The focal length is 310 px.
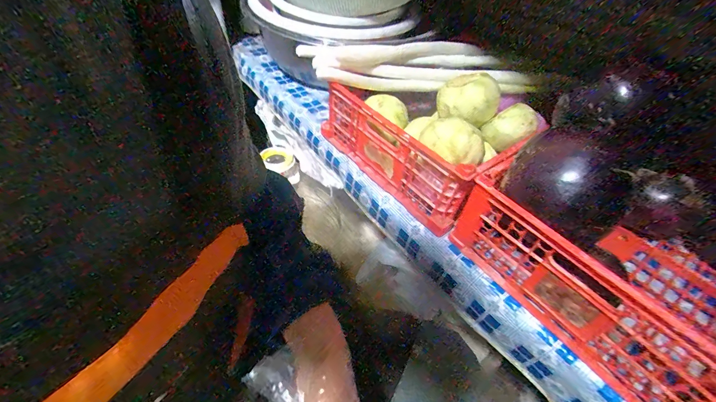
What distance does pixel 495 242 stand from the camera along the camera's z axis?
464 millimetres

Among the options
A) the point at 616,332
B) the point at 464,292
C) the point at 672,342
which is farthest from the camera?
the point at 464,292

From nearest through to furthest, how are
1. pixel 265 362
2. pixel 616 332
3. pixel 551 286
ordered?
pixel 265 362 → pixel 616 332 → pixel 551 286

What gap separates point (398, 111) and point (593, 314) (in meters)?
0.433

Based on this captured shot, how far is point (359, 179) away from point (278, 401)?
1.417ft

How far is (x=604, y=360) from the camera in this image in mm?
388

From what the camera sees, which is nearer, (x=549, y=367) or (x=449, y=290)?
(x=549, y=367)

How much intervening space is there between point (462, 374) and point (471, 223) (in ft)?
1.612

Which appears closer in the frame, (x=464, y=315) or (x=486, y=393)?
(x=464, y=315)

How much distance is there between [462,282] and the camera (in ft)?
1.653

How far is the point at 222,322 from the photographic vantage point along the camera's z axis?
0.897ft

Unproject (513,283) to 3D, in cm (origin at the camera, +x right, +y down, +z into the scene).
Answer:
(23.2, 12.3, 46.6)

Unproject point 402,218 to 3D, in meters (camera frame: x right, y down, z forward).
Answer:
(0.080, 0.032, 0.567)

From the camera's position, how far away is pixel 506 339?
1.561 ft

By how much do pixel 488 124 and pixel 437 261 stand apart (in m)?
0.255

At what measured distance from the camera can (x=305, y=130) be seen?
0.757 meters

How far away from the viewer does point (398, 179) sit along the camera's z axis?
0.568 meters

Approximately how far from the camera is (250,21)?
82.2 cm

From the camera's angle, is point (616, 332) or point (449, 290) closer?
point (616, 332)

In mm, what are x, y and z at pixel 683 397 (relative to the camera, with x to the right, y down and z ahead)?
(341, 205, 326)

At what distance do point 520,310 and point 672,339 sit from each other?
0.519 feet

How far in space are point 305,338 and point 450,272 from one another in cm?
29.9

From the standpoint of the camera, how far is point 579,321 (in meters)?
0.400
